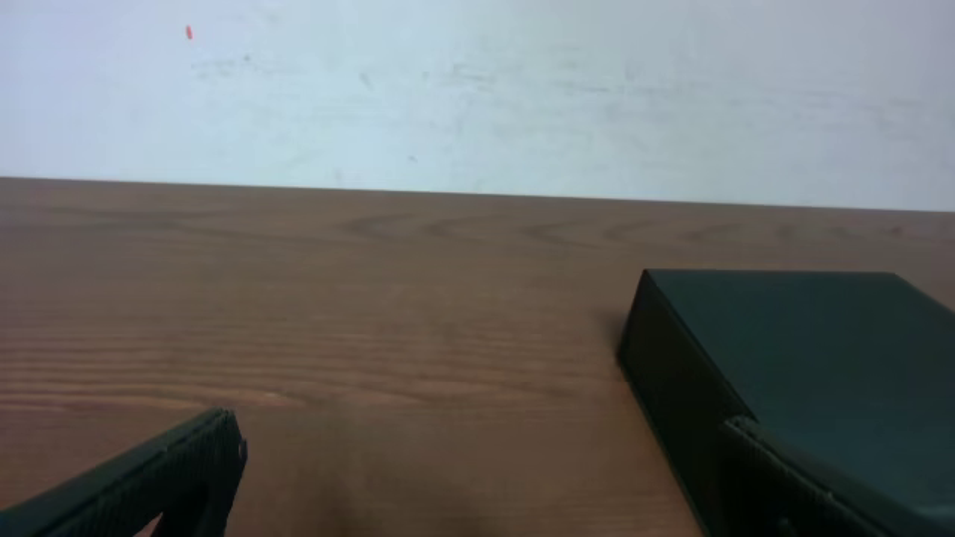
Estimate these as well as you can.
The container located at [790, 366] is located 230 millimeters from the end effector's fingertips.
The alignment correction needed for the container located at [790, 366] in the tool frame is 165 millimeters to the right and 86 millimeters down.
